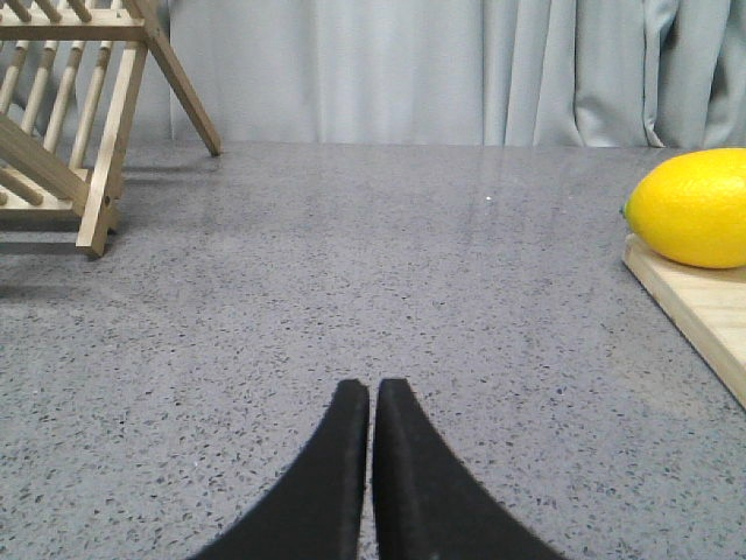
In normalised coordinates running from -1 at the left edge to +1 at the right edge, is the lemon's horizontal coordinate negative or positive?
positive
To place a caption next to the lemon outside the gap between the lemon and the gripper, should it sit to the left or right of the lemon?
right
